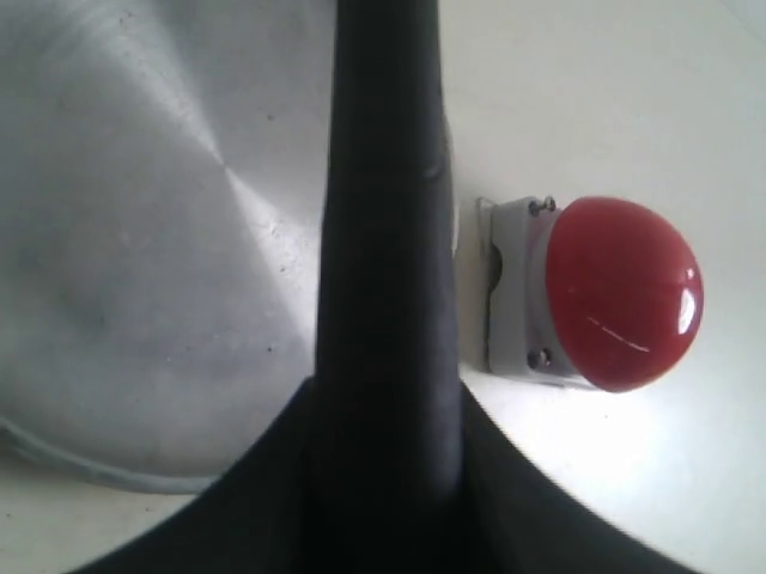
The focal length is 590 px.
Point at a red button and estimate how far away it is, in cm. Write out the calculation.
Location: (624, 280)
Endpoints: (609, 198), (640, 385)
Size in pixels = √((640 − 609)² + (385 − 198)²) = 190 px
Physical size ≈ 8.5 cm
Depth = focal length × physical size ÷ size in pixels = 590 × 8.5 ÷ 190 = 26.4 cm
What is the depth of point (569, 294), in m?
0.253
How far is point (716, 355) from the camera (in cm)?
44.7
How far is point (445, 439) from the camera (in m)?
0.077
